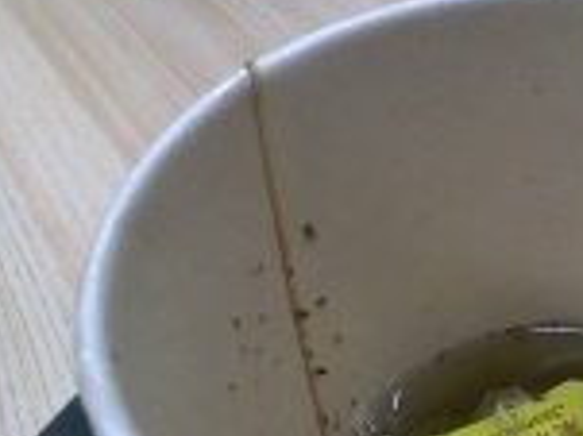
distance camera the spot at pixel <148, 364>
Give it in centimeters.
7.9 centimeters.
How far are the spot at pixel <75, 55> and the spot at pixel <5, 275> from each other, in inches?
4.0 inches.
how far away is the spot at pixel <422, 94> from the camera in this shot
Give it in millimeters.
104 millimeters.
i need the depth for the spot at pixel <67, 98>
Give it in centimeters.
27.2 centimeters.
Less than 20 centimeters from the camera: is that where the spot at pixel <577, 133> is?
Yes.
